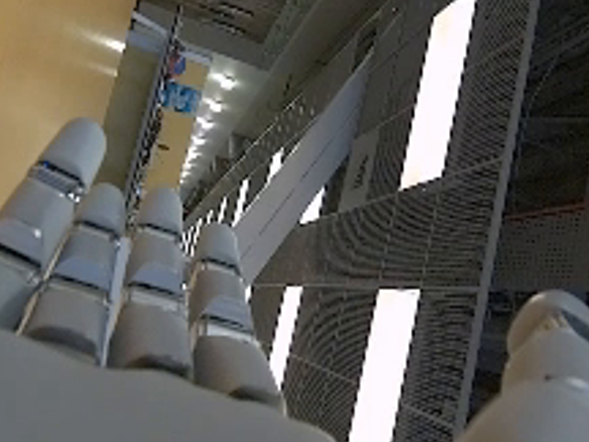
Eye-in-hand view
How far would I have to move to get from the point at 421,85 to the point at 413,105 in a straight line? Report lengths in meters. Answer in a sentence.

A straight line from the point at 421,85 to the point at 413,105 would be 0.2 m long.

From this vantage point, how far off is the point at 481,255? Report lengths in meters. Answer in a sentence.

Relative to the camera, the point at 481,255 sits at a depth of 3.0 m.

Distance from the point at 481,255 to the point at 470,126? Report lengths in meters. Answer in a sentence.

The 3D distance between the point at 470,126 and the point at 481,255 comes to 0.7 m.

